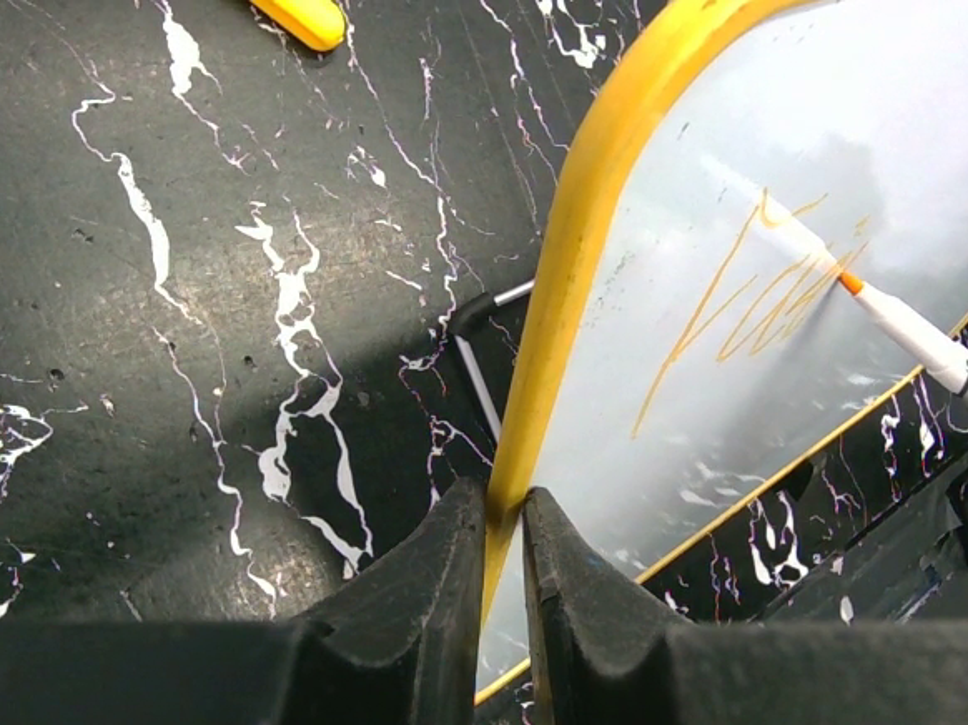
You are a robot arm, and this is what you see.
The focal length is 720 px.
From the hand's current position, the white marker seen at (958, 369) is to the right.
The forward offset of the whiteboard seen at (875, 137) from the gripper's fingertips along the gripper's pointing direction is 2.9 centimetres.
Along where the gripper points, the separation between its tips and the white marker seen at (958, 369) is 3.8 centimetres.
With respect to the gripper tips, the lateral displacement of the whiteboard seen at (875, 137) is 6.3 centimetres right.
